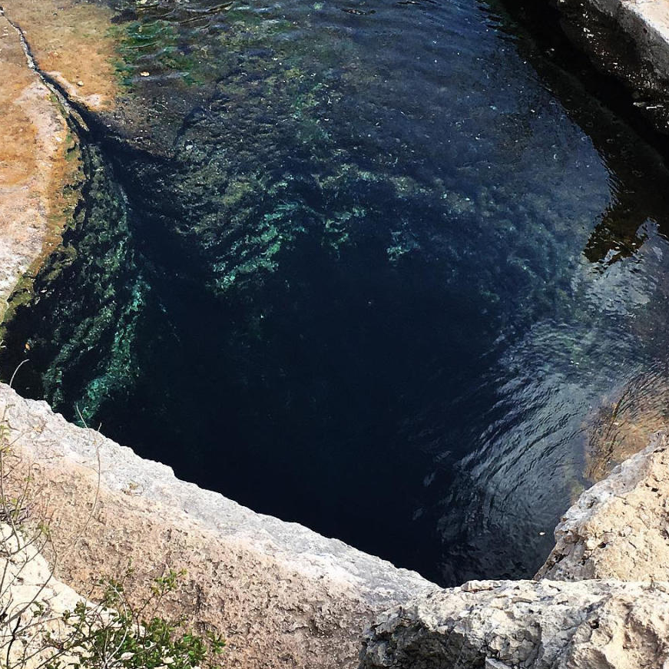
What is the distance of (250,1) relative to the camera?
29.1 ft

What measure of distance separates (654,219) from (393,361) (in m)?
2.86

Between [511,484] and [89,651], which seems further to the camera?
[511,484]

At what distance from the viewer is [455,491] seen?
4.84 metres

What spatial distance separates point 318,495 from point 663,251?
3.57m

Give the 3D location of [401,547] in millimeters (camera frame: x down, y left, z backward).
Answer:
(1269, -399, -4671)

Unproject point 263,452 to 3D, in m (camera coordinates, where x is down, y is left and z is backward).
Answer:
(0.75, 0.45, -5.01)

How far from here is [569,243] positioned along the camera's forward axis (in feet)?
20.7

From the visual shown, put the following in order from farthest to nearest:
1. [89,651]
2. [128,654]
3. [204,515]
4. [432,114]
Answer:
[432,114]
[204,515]
[128,654]
[89,651]

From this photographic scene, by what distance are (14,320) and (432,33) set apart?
549 centimetres

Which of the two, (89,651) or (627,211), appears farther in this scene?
(627,211)

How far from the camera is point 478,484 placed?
487 cm

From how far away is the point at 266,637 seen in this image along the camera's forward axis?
3.35 m

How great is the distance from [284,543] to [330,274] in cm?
263

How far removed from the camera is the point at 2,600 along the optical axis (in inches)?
115

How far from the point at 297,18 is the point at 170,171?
116 inches

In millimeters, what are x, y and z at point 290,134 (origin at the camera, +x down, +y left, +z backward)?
(-1806, 394, -7084)

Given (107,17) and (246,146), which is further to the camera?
(107,17)

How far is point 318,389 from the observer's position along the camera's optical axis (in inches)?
207

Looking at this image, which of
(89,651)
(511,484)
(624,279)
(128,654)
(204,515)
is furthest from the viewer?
(624,279)

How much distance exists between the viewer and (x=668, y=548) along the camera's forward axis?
293 cm

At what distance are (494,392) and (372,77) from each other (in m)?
3.91

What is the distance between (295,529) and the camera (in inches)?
155
